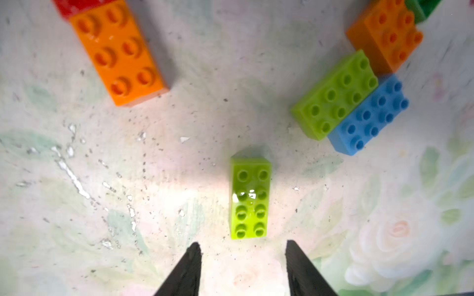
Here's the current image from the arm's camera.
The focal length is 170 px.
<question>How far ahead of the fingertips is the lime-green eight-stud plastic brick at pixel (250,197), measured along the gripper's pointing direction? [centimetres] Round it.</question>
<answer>4 centimeters</answer>
